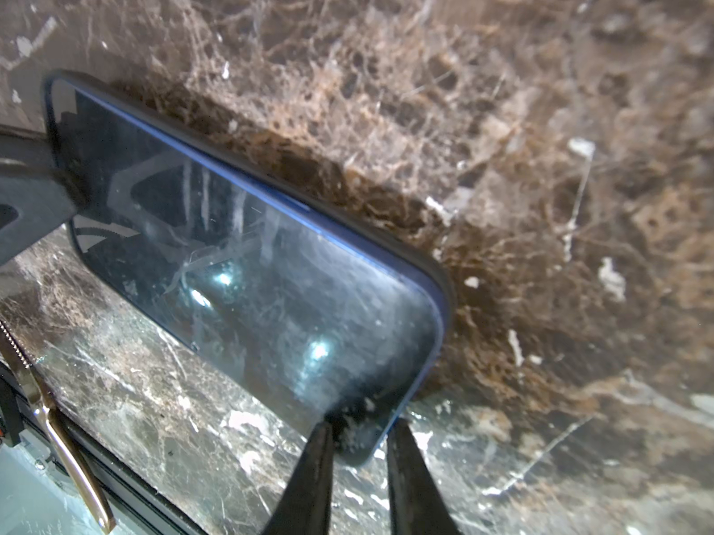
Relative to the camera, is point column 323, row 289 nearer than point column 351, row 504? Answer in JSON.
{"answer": true}
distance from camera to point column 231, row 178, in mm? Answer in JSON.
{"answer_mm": 79}
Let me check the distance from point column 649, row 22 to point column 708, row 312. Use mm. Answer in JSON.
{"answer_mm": 56}
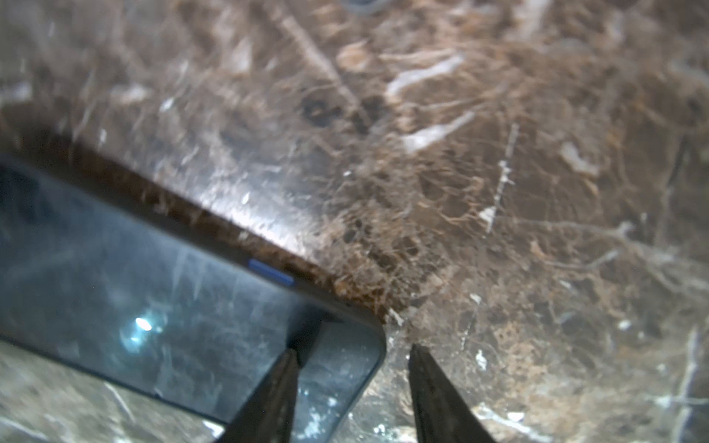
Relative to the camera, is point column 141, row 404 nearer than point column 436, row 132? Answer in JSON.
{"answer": false}
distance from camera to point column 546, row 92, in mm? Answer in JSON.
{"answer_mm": 76}
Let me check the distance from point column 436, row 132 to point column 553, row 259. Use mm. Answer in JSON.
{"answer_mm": 63}
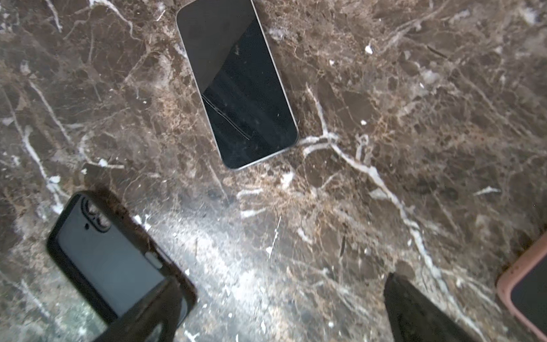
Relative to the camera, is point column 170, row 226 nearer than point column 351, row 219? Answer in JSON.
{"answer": false}
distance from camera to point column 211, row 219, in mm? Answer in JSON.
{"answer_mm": 203}
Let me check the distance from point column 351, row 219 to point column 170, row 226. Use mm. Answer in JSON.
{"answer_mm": 161}
